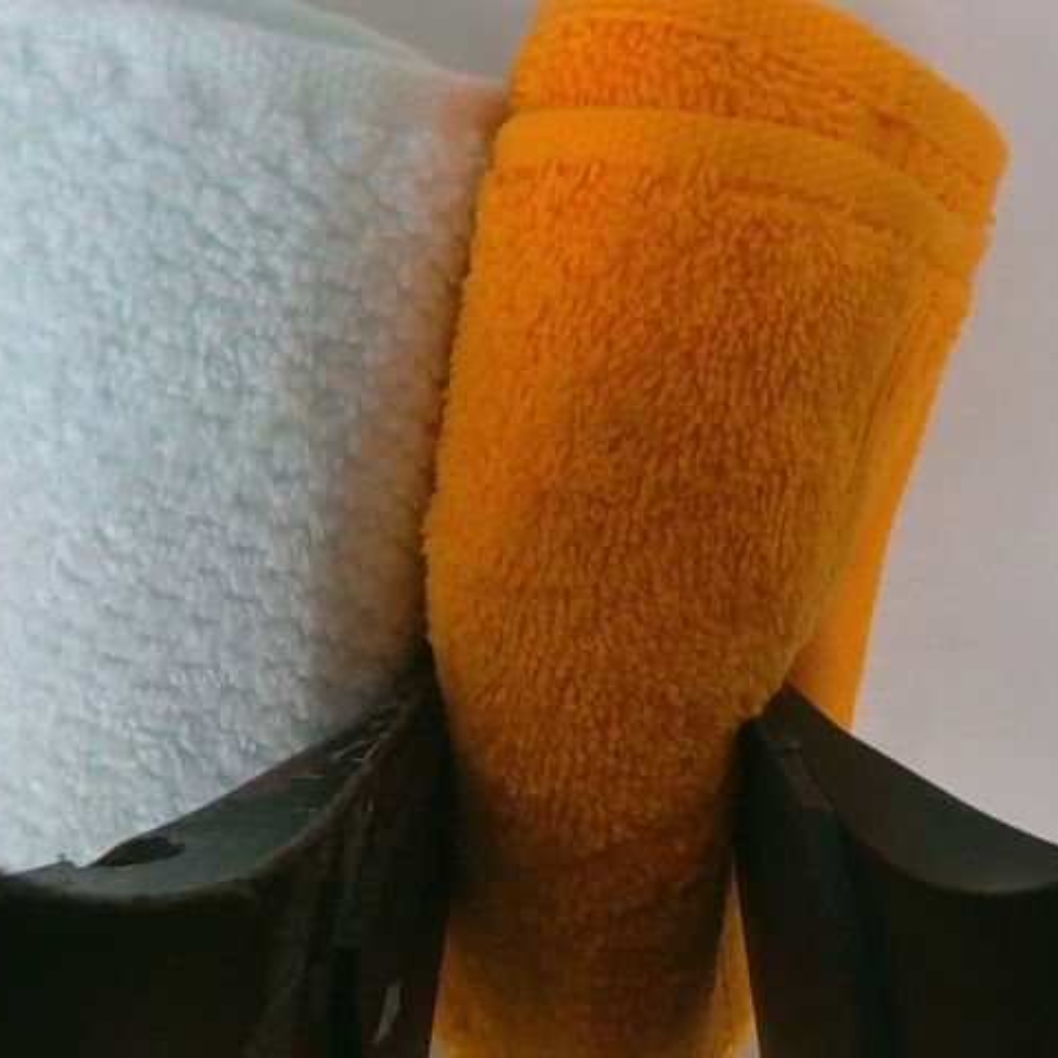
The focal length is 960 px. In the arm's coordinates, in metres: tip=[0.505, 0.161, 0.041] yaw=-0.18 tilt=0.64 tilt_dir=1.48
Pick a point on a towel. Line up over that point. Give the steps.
Towel: at (739, 186)
Going straight down, the gripper lands at: (601, 666)
Gap right in the image ~ 0.016 m
Gap up in the image ~ 0.066 m
Image right, in the arm's axes = (cos(yaw), sin(yaw)) = (cos(-0.18), sin(-0.18)) = (0.984, -0.179)
Image up, in the arm's axes = (-sin(yaw), cos(yaw)) = (0.179, 0.984)
Move = gap right * image right + gap up * image up = 0.016 * (0.984, -0.179) + 0.066 * (0.179, 0.984) = (0.028, 0.062) m
Target = tip + move = (0.505, 0.161) + (0.028, 0.062) = (0.533, 0.223) m
Distance to move = sqrt(0.028**2 + 0.062**2) = 0.068 m
Lined up before the move (within 0.02 m)? 0.068 >= 0.02, so no
